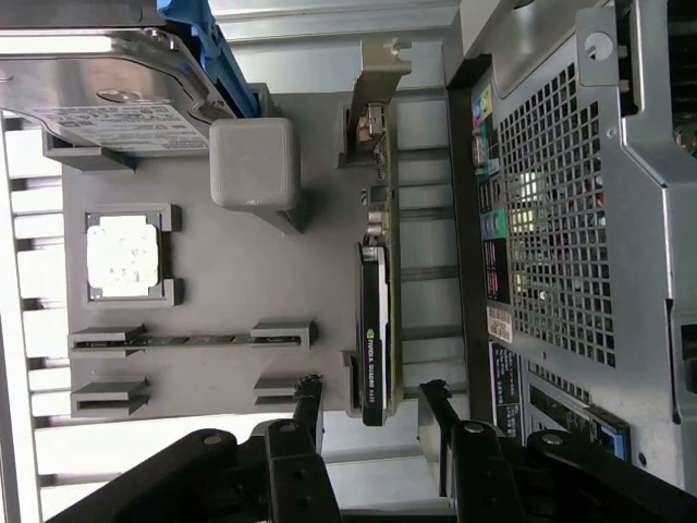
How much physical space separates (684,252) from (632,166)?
3.0 cm

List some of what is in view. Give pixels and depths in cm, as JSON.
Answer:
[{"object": "gpu", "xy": [373, 339], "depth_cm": 20.7}]

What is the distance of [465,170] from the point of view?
0.269 m

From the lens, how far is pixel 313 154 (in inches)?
11.01

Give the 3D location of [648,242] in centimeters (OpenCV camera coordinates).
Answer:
(8.9, -0.7, 12.5)

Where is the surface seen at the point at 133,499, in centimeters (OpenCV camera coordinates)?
(-3.9, 4.3, 7.8)

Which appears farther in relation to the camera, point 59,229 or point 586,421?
point 59,229

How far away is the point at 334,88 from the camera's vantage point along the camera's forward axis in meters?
0.285

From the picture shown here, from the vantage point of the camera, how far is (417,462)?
0.950 feet

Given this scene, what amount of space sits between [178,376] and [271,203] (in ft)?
0.613

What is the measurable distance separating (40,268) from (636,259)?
0.332m

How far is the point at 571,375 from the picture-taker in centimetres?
17.5

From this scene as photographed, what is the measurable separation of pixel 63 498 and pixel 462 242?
319 mm

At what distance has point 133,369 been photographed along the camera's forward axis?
0.918 ft

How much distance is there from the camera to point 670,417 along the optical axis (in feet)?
0.402

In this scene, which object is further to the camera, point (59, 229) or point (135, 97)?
point (59, 229)

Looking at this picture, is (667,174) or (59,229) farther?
(59,229)

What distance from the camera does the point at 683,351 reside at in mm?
120
